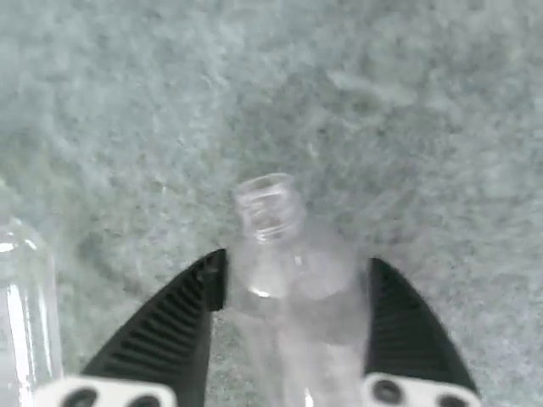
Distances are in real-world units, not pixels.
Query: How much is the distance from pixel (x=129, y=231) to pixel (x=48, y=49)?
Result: 2.5 in
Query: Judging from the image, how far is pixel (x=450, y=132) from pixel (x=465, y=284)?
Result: 2.3 in
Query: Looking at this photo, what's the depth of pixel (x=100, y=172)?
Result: 5.2 in
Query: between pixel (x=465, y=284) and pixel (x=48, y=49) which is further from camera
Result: pixel (x=465, y=284)
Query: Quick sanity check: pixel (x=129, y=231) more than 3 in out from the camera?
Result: yep
